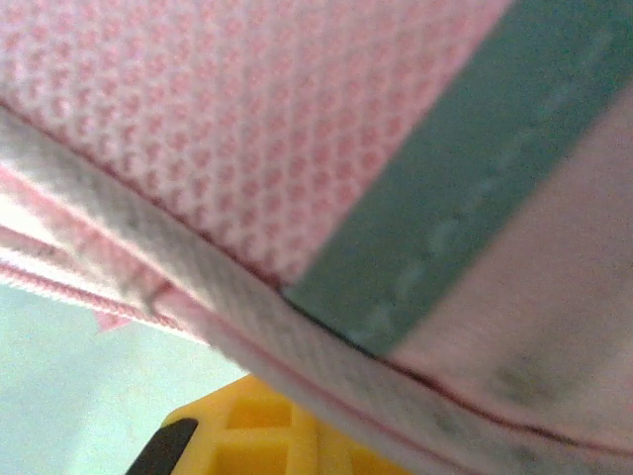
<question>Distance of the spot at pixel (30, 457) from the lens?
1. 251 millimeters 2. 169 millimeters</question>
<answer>1.</answer>
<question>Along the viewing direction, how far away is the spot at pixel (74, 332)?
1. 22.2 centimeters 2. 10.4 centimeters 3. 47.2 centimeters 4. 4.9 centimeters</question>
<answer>1.</answer>
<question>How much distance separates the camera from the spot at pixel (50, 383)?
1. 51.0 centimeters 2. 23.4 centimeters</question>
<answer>2.</answer>
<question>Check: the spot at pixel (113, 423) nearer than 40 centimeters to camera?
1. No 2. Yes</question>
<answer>2.</answer>
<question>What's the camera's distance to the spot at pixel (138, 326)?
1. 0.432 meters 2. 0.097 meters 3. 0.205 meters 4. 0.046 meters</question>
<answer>3.</answer>
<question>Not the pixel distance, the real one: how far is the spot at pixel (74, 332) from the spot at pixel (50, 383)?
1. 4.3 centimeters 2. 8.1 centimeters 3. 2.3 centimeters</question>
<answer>1.</answer>
